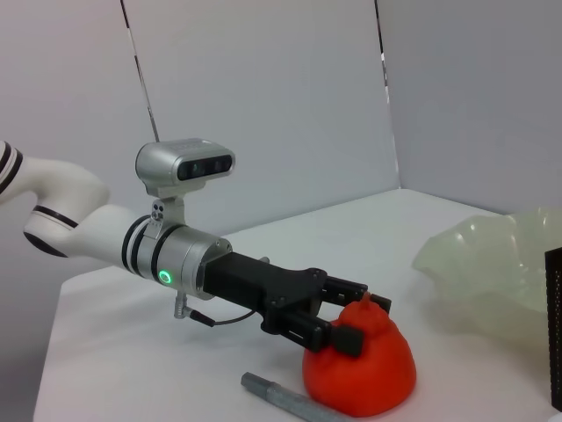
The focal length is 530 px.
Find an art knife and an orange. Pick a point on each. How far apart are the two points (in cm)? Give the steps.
Art knife: at (281, 398), depth ≈ 40.2 cm
Orange: at (360, 370), depth ≈ 37.2 cm
Offset across the image ≈ 6.3 cm
Depth offset = 40.2 − 37.2 = 3.0 cm
Total distance = √(offset across the image² + depth offset²) = √(6.3² + 3.0²) = 7.0 cm
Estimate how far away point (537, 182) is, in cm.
65.4
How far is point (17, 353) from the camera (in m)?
0.835
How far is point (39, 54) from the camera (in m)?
0.748
